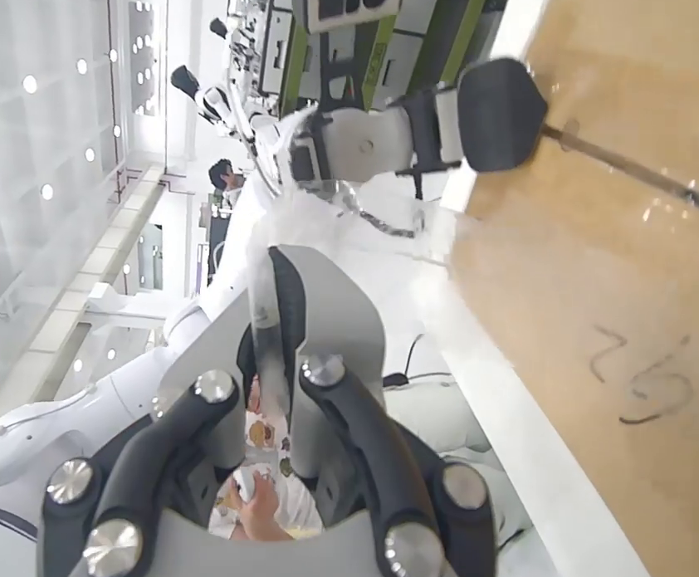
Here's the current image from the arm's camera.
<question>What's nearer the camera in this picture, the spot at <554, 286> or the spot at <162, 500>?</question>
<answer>the spot at <162, 500></answer>
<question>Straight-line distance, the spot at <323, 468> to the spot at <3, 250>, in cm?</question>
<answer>619.4 cm</answer>
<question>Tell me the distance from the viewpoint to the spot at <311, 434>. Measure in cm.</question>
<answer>8.7 cm</answer>
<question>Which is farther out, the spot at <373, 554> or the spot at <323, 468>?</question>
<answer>the spot at <323, 468></answer>
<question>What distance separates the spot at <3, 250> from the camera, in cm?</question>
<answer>433.3 cm</answer>
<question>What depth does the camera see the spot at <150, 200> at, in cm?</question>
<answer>614.3 cm</answer>
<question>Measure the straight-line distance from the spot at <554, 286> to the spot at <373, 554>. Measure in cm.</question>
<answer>18.3 cm</answer>
